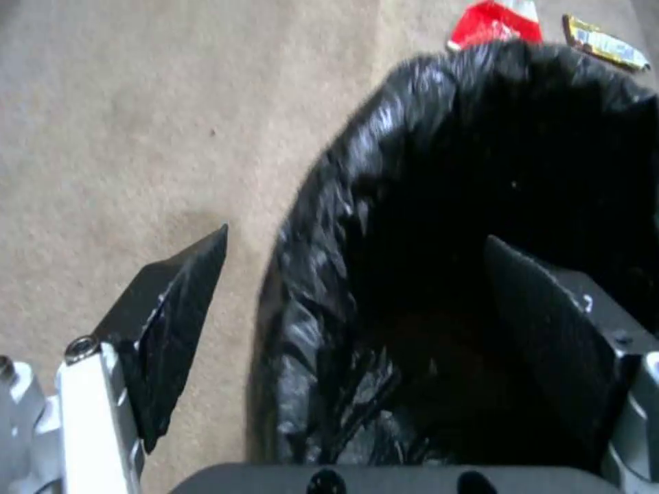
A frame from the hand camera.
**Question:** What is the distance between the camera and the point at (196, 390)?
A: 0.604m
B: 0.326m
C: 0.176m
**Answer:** B

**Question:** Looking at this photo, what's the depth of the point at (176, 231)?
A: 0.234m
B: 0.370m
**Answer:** B

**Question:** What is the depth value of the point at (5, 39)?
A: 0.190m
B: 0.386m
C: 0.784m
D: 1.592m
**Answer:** B

